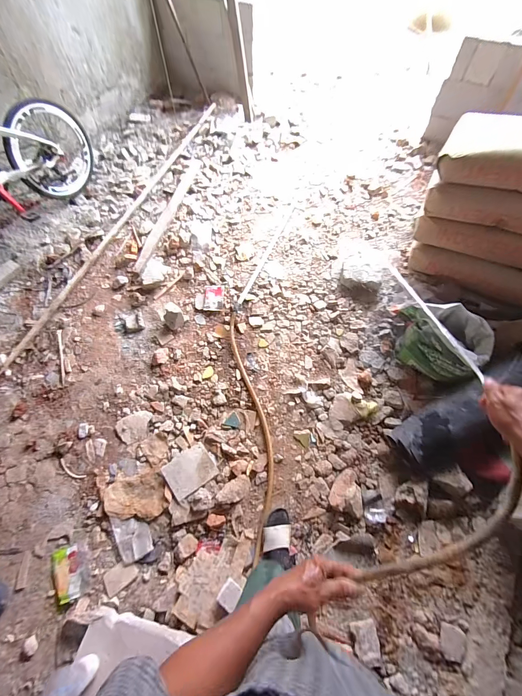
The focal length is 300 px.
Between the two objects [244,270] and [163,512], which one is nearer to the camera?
[163,512]

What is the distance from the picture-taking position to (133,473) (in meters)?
1.256

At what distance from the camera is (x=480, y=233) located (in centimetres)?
123.7

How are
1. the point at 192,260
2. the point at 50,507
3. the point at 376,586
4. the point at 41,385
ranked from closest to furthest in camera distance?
the point at 376,586, the point at 50,507, the point at 41,385, the point at 192,260

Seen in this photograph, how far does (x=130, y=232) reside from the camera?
70.95 inches

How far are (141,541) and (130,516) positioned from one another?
10.0 cm

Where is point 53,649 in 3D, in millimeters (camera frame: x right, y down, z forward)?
(-697, 1012, 1006)

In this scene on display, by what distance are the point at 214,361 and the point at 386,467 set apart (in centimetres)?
88.1

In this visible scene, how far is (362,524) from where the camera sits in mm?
1139

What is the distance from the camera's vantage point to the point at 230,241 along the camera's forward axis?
1.769 meters

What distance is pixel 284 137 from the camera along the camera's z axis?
220.7 centimetres

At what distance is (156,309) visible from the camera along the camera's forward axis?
1594 millimetres

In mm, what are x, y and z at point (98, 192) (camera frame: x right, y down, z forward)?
(-1091, -1048, 2014)

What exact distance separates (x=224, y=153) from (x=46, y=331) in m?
1.652

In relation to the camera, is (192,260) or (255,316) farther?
(192,260)

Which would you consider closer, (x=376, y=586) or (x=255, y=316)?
(x=376, y=586)

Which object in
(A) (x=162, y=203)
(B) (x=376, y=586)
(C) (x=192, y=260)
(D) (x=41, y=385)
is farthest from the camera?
(A) (x=162, y=203)

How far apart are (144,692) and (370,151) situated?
105.92 inches

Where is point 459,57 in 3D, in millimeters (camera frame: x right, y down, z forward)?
(1169, -1708, 1761)

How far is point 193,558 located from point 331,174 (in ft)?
7.489

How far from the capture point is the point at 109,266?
1710 millimetres

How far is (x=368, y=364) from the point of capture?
1.404 meters

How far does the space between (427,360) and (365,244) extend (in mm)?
778
